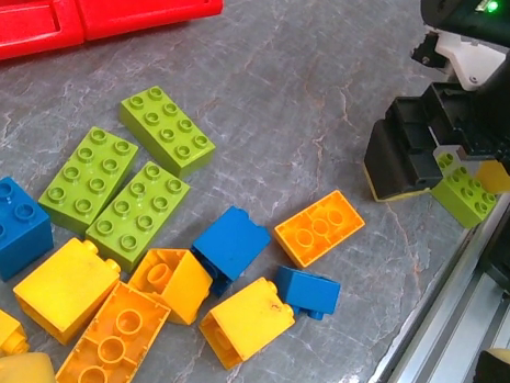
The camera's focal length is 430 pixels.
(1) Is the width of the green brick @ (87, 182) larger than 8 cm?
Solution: no
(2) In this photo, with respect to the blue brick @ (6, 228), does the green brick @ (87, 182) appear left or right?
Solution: right
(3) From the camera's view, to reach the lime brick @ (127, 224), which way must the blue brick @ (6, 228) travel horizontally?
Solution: right
